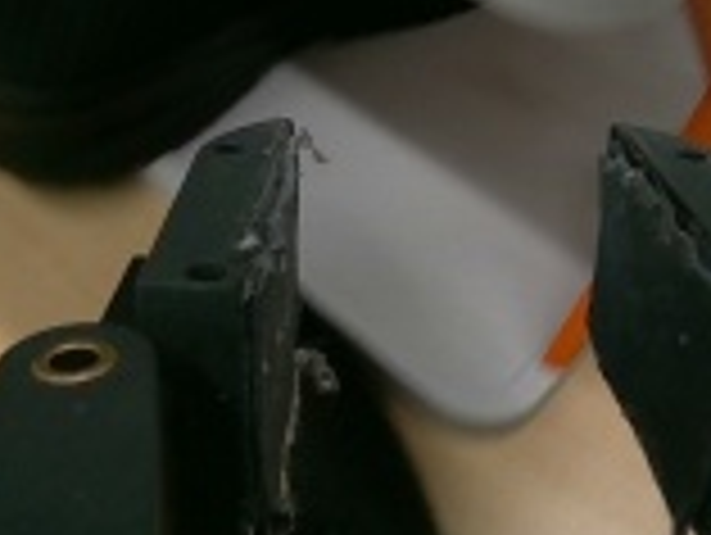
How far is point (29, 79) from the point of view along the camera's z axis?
292mm

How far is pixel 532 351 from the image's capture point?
0.964 feet

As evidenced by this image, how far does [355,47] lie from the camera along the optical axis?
1.200 feet

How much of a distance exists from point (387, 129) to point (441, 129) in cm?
1.9

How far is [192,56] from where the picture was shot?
1.037ft

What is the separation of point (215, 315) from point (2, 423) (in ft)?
0.057

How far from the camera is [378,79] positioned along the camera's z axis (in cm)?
35.7

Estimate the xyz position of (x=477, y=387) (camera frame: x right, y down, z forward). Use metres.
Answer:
(0.035, 0.034, 0.288)

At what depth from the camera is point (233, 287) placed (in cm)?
7.5

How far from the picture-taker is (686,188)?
3.55 inches

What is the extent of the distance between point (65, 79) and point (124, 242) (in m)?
0.060

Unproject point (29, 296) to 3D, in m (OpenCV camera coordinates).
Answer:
(-0.104, 0.009, 0.318)

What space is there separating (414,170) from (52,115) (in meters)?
0.119

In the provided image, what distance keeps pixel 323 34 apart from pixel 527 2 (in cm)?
21.2

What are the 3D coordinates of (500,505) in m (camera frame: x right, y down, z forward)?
(0.040, 0.065, 0.279)

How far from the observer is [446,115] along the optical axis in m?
0.347

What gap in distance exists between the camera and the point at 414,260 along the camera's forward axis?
0.313 metres

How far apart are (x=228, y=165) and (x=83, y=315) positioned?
0.762 ft
